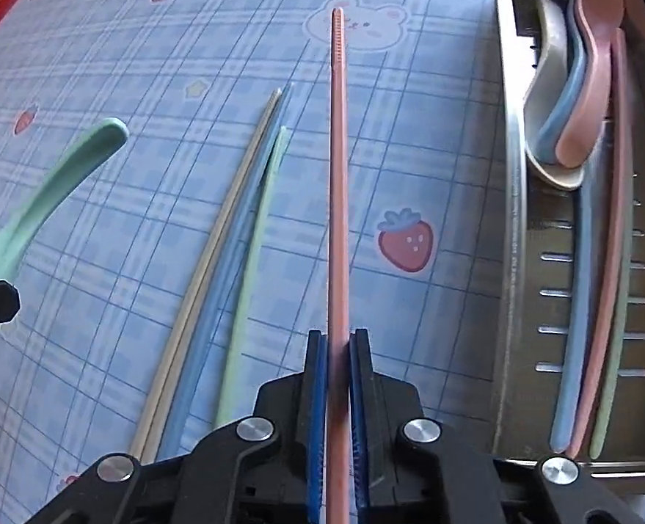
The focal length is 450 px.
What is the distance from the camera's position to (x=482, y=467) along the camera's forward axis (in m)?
0.071

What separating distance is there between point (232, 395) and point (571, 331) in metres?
0.145

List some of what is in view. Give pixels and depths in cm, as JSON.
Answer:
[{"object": "pink chopstick", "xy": [336, 252], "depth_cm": 13.8}]

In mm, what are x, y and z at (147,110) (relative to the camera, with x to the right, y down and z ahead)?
(-115, -97, 268)

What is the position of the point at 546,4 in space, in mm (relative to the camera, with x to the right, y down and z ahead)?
(129, -146, 206)

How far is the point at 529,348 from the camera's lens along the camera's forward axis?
0.168 metres

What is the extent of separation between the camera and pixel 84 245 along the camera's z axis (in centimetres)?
24.0

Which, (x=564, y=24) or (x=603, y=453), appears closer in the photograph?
(x=603, y=453)

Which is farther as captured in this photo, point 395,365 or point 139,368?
point 139,368

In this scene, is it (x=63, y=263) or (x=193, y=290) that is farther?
(x=63, y=263)

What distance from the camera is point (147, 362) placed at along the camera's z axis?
205 mm

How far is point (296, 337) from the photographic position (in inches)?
7.62

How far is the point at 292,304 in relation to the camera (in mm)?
199

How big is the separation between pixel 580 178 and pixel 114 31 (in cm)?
36.4

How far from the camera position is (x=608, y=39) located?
0.192 meters

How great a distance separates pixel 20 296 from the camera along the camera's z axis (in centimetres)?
23.9

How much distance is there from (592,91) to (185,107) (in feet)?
0.753

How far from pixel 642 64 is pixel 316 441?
0.251 m
